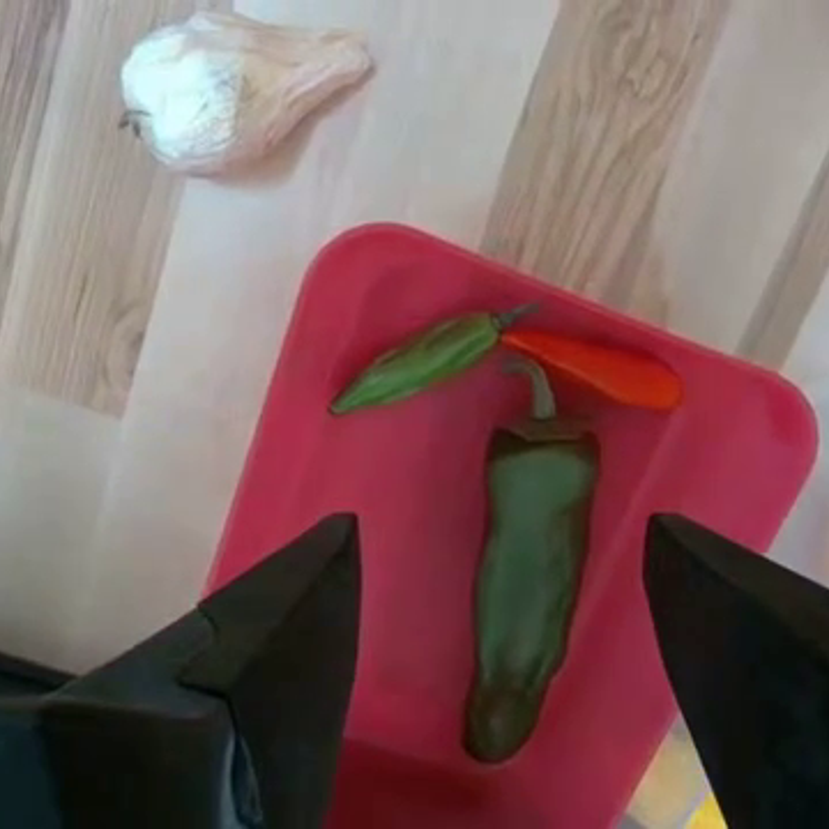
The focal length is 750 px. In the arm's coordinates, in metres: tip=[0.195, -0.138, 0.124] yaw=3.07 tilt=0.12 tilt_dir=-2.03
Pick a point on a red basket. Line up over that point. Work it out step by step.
Red basket: at (381, 438)
Where the gripper would land: (450, 387)
Error right in the picture ≈ -0.022 m
Error up in the picture ≈ -0.017 m
Picture right, in the arm's axes = (cos(yaw), sin(yaw)) = (cos(3.07), sin(3.07)) = (-0.997, 0.072)
Picture up, in the arm's axes = (-sin(yaw), cos(yaw)) = (-0.072, -0.997)
Move = error right × picture right + error up × picture up = -0.022 × (-0.997, 0.072) + (-0.017) × (-0.072, -0.997) = (0.023, 0.015) m
New position = tip + move = (0.195, -0.138) + (0.023, 0.015) = (0.218, -0.123) m
Length of the move = √(0.023² + 0.015²) = 0.027 m
Lined up before the move (within 0.02 m)? 0.027 ≥ 0.02, so no
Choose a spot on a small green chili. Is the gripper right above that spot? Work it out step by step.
Small green chili: at (417, 364)
Where the gripper would land: (450, 387)
Error right in the picture ≈ -0.010 m
Error up in the picture ≈ 0.009 m
Picture right, in the arm's axes = (cos(yaw), sin(yaw)) = (cos(3.07), sin(3.07)) = (-0.997, 0.072)
Picture up, in the arm's axes = (-sin(yaw), cos(yaw)) = (-0.072, -0.997)
Move = error right × picture right + error up × picture up = -0.010 × (-0.997, 0.072) + 0.009 × (-0.072, -0.997) = (0.009, -0.010) m
New position = tip + move = (0.195, -0.138) + (0.009, -0.010) = (0.204, -0.148) m
Length of the move = √(0.009² + (-0.010)²) = 0.013 m
Lined up (within 0.02 m)? 0.013 < 0.02, so yes
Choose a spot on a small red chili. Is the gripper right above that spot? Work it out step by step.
Small red chili: at (597, 367)
Where the gripper would land: (450, 387)
Error right in the picture ≈ 0.044 m
Error up in the picture ≈ 0.008 m
Picture right, in the arm's axes = (cos(yaw), sin(yaw)) = (cos(3.07), sin(3.07)) = (-0.997, 0.072)
Picture up, in the arm's axes = (-sin(yaw), cos(yaw)) = (-0.072, -0.997)
Move = error right × picture right + error up × picture up = 0.044 × (-0.997, 0.072) + 0.008 × (-0.072, -0.997) = (-0.044, -0.005) m
New position = tip + move = (0.195, -0.138) + (-0.044, -0.005) = (0.151, -0.143) m
Length of the move = √((-0.044)² + (-0.005)²) = 0.044 m
Lined up (within 0.02 m)? 0.044 ≥ 0.02, so no
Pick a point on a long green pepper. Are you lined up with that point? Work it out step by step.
Long green pepper: at (526, 574)
Where the gripper would land: (450, 387)
Error right in the picture ≈ 0.021 m
Error up in the picture ≈ -0.049 m
Picture right, in the arm's axes = (cos(yaw), sin(yaw)) = (cos(3.07), sin(3.07)) = (-0.997, 0.072)
Picture up, in the arm's axes = (-sin(yaw), cos(yaw)) = (-0.072, -0.997)
Move = error right × picture right + error up × picture up = 0.021 × (-0.997, 0.072) + (-0.049) × (-0.072, -0.997) = (-0.017, 0.050) m
New position = tip + move = (0.195, -0.138) + (-0.017, 0.050) = (0.178, -0.088) m
Length of the move = √((-0.017)² + 0.050²) = 0.053 m
Lined up (within 0.02 m)? 0.053 ≥ 0.02, so no
